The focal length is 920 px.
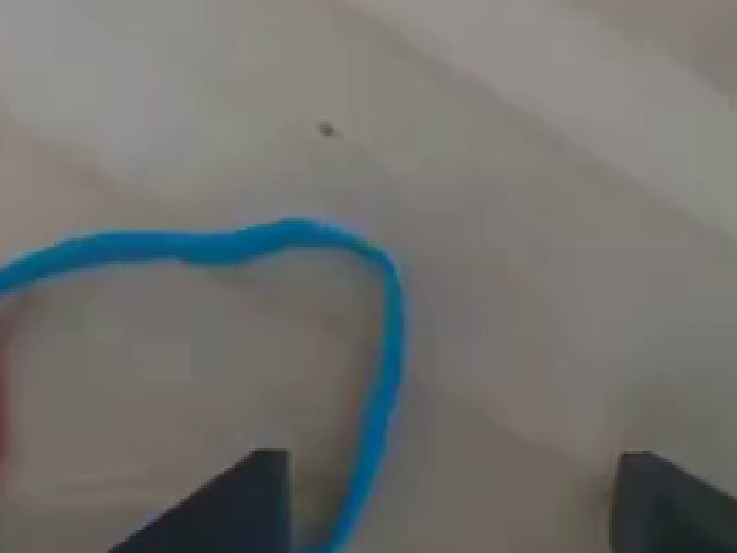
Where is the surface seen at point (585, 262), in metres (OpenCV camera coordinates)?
(0.022, -0.001, 0.095)

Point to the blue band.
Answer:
[145, 406]

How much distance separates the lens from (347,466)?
9.7cm

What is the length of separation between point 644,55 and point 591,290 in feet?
0.080

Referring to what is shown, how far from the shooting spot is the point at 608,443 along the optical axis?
9.5 centimetres

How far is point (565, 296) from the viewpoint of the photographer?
0.095m

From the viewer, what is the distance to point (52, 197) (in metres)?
0.098

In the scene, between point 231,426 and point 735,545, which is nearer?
point 735,545

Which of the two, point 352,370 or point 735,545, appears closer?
point 735,545

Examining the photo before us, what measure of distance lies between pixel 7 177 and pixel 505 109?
0.053 m

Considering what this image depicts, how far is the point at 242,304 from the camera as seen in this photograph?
97 millimetres

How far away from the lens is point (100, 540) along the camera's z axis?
0.099 meters

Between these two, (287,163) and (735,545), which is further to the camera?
(287,163)

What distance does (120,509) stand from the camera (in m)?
0.099

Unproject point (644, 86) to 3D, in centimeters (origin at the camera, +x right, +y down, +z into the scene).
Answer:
(2.8, -1.9, 9.4)

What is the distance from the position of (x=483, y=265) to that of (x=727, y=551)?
0.036 meters

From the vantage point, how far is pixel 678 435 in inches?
3.71

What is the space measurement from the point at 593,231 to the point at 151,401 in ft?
0.164
